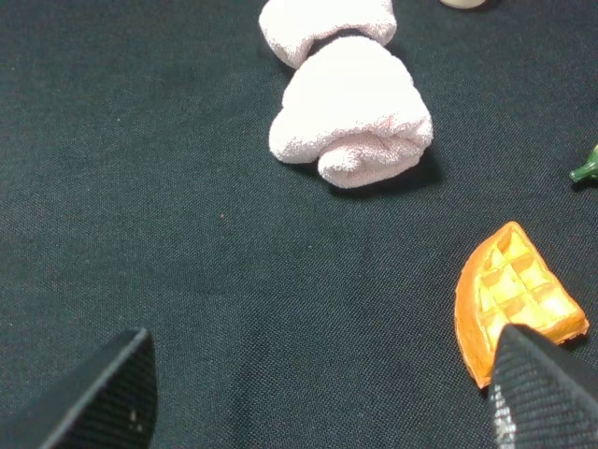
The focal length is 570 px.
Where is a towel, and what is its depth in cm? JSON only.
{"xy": [353, 114], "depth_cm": 36.1}
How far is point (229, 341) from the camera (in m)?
0.346
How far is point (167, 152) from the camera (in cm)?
42.2
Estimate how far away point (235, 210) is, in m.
0.395
